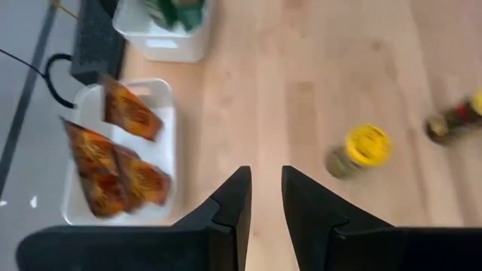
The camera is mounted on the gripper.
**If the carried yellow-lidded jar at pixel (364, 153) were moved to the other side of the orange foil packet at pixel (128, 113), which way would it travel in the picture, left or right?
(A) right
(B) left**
B

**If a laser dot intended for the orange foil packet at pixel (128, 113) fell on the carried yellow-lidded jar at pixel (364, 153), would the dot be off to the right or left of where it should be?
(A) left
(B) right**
B

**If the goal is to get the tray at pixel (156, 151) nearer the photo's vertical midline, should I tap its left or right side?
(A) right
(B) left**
B

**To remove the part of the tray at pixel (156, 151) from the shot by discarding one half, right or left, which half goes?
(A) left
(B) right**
A

